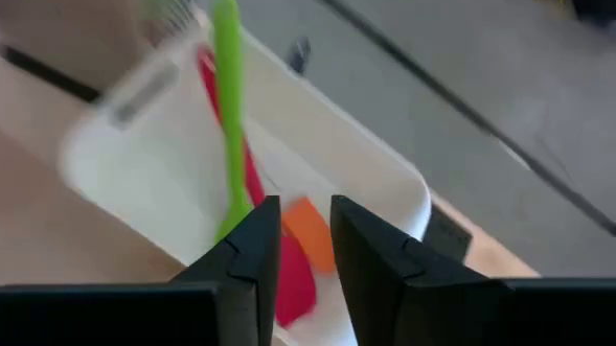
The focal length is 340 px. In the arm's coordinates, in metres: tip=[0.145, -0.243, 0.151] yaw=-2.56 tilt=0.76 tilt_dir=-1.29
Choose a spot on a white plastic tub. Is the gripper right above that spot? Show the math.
White plastic tub: at (366, 173)
Going straight down, the gripper lands at: (234, 253)
Gap right in the image ≈ 0.085 m
Gap up in the image ≈ 0.054 m
Image right, in the arm's axes = (cos(yaw), sin(yaw)) = (cos(-2.56), sin(-2.56)) = (-0.836, -0.549)
Image up, in the arm's axes = (-sin(yaw), cos(yaw)) = (0.549, -0.836)
Move = gap right × image right + gap up × image up = 0.085 × (-0.836, -0.549) + 0.054 × (0.549, -0.836) = (-0.041, -0.092) m
Goal = tip + move = (0.145, -0.243) + (-0.041, -0.092) = (0.104, -0.335) m
Length of the move = √((-0.041)² + (-0.092)²) = 0.101 m
Lined up (within 0.02 m)? 0.101 ≥ 0.02, so no
